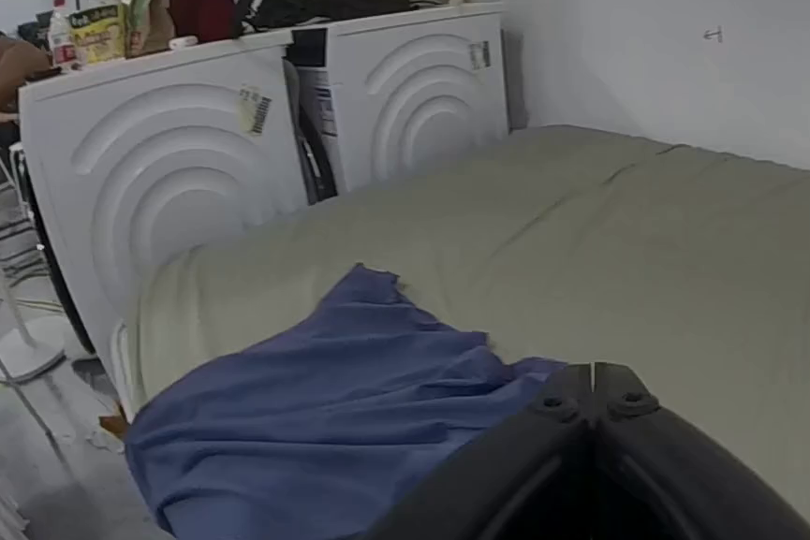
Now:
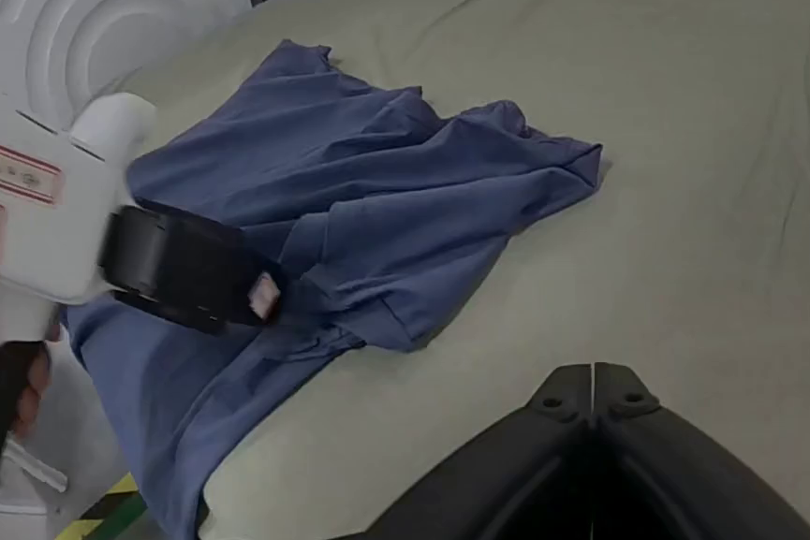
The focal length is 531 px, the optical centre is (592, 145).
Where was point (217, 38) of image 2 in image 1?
[281, 234]
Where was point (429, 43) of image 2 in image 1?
[486, 279]
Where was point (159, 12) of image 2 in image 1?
[222, 193]
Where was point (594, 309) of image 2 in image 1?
hidden
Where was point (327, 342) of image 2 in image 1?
out of view
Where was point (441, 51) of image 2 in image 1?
[498, 290]
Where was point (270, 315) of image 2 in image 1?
hidden
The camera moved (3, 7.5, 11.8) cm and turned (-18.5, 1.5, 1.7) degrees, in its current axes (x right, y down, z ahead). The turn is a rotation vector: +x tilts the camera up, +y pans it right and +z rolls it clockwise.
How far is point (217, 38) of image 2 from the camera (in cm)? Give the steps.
Same point in image 1: (281, 234)
Lens distortion: too large to triangulate
Depth by eye ≈ 68.8 cm
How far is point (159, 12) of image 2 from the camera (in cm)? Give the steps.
Same point in image 1: (222, 193)
Lens distortion: too large to triangulate
Depth by eye ≈ 73.2 cm
